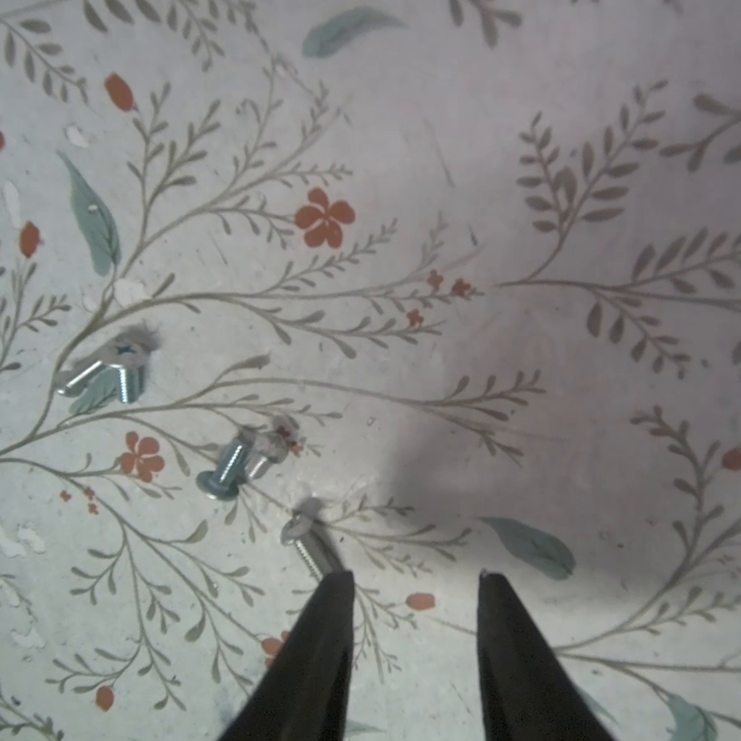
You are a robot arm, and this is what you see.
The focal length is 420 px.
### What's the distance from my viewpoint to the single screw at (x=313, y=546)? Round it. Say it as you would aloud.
Eleven centimetres.

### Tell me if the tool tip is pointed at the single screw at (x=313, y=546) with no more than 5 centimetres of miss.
Yes.

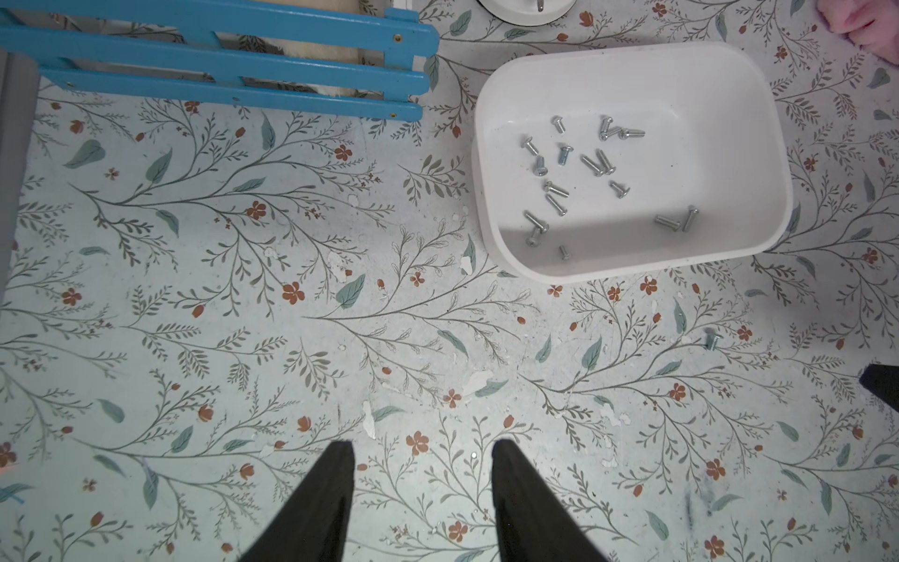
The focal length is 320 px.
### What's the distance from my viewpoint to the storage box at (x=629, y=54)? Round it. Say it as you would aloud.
Twenty-four centimetres.

